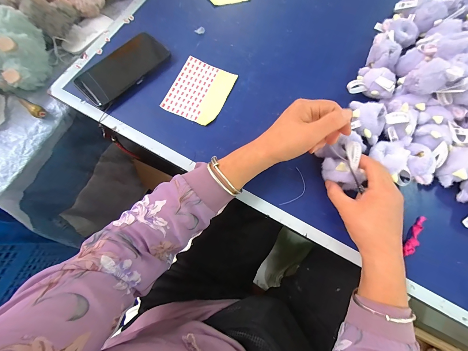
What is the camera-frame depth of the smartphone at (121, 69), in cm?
39.5
